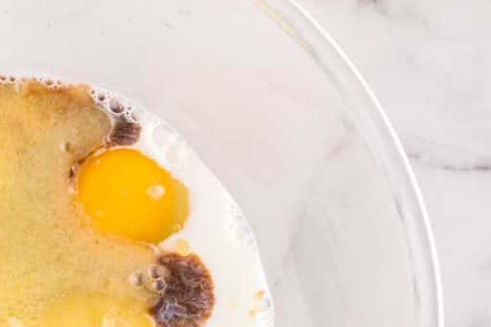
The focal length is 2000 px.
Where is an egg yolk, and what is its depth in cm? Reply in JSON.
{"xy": [130, 196], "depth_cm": 62.2}
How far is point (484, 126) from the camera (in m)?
0.64
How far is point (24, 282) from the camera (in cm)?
62.5
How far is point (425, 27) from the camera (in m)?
0.64
